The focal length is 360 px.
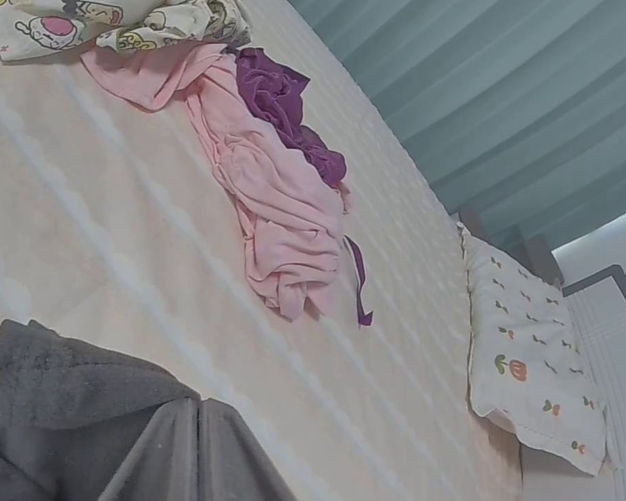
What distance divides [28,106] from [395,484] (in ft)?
1.771

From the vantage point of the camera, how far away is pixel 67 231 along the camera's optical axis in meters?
0.202

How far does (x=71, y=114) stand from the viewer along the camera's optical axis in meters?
0.236

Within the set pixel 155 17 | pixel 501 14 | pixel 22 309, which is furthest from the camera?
pixel 501 14

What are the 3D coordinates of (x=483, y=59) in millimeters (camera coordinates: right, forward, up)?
(673, 1239, 674)

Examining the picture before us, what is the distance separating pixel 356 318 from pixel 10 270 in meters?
0.382

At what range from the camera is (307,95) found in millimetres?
682

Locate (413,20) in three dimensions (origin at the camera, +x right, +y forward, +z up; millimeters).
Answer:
(427, 1231, 836)

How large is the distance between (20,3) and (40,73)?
0.221 ft

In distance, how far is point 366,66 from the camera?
1.366 metres

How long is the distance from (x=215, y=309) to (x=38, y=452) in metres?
0.178

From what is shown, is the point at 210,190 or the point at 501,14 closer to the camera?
the point at 210,190

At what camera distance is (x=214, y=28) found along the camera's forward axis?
1.104 ft

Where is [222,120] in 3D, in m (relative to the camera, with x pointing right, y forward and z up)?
(-0.092, 0.361, 0.140)

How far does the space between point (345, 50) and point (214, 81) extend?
1197mm

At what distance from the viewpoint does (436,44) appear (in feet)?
4.126

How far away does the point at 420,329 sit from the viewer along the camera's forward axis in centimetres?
61.5

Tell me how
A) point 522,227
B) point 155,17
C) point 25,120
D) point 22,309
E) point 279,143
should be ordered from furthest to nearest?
1. point 522,227
2. point 279,143
3. point 155,17
4. point 25,120
5. point 22,309

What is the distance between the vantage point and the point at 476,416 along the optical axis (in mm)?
687

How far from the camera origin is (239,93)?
1.180 ft

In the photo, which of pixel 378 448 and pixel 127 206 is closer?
pixel 127 206

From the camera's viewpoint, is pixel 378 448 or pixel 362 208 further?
pixel 362 208

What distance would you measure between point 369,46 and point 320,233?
1.270 meters
